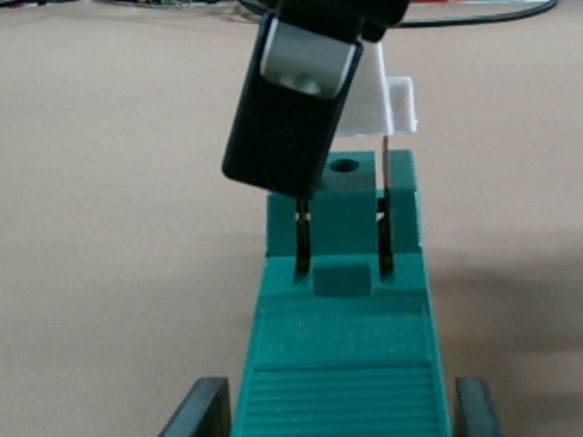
quick q: the load switch seen at x=339, y=380 under 8.8 centimetres from the cam? (yes/no)
No
What's the z-distance of the spot at pixel x=291, y=351 from the camera? Don't use digits.
Fifteen centimetres
How far does the lever seen at x=393, y=102 lie from the point of view of this shot? Don't use digits.
Eighteen centimetres
The lever seen at x=393, y=102 and the load switch seen at x=339, y=380: distance? Don't use digits.
Eight centimetres
is the spot at pixel x=111, y=318 behind the spot at pixel x=510, y=380 depth-wise
(yes/no)
Yes
Distance of the spot at pixel x=245, y=330 from camera < 40 centimetres? (yes/no)
Yes
Tell me if the spot at pixel x=543, y=356 is beyond 10 centimetres from the camera. (yes/no)
Yes
distance from camera to the spot at pixel x=272, y=267? Don't use digits.
Eighteen centimetres
